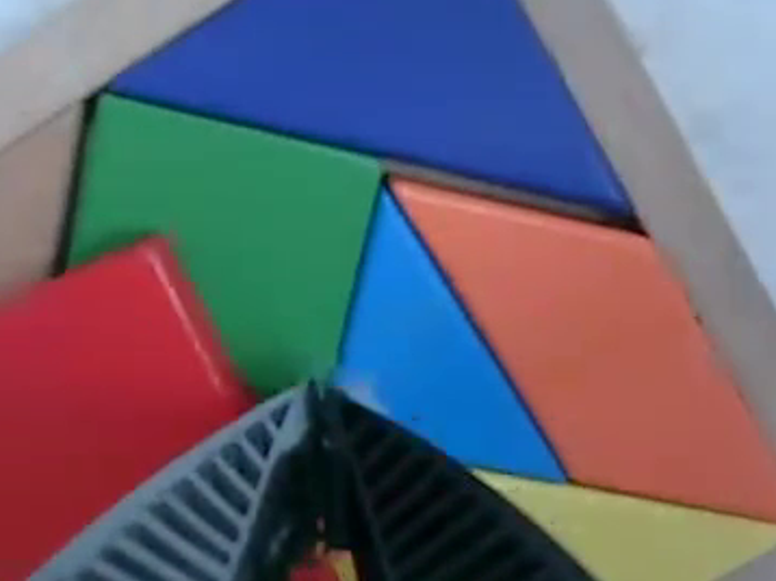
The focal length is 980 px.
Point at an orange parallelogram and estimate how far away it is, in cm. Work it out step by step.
Position in the image: (597, 347)
Endpoints: (522, 398), (688, 295)
Span in pixels = √((688 - 522)² + (398 - 295)²) = 195 px
True span ≈ 2.6 cm
Distance from the camera = focal length · true span / span in pixels = 980 · 2.6 / 195 = 13.1 cm
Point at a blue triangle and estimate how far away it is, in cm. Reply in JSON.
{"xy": [378, 31], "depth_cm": 12.0}
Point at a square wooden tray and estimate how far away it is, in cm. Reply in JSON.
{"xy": [651, 159], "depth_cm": 12.5}
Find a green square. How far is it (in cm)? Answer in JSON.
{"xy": [217, 237], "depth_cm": 12.5}
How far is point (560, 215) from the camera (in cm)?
12.7
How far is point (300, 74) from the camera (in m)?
0.12
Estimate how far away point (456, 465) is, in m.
0.11
